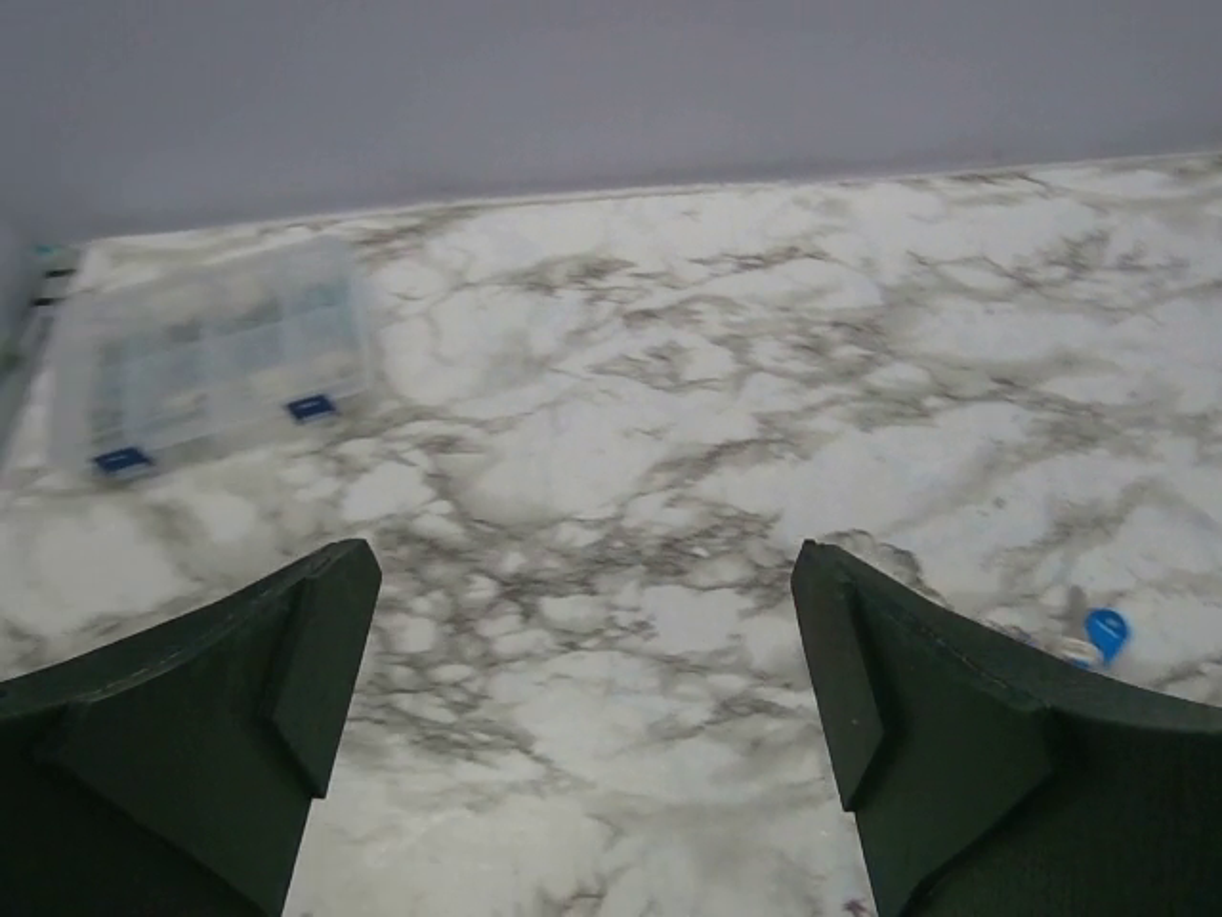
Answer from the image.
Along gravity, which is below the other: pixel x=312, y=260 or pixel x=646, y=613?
pixel x=646, y=613
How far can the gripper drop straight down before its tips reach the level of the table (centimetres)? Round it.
~28 cm
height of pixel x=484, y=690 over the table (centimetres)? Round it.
~0 cm
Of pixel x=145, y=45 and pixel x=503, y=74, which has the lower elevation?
pixel x=503, y=74
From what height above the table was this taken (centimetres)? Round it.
~42 cm
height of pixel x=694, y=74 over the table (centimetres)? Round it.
~9 cm
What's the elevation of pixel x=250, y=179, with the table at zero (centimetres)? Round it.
~3 cm
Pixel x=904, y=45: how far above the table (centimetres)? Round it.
~10 cm
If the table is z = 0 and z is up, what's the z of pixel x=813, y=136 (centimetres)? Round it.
~3 cm
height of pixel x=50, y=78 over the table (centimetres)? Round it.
~12 cm
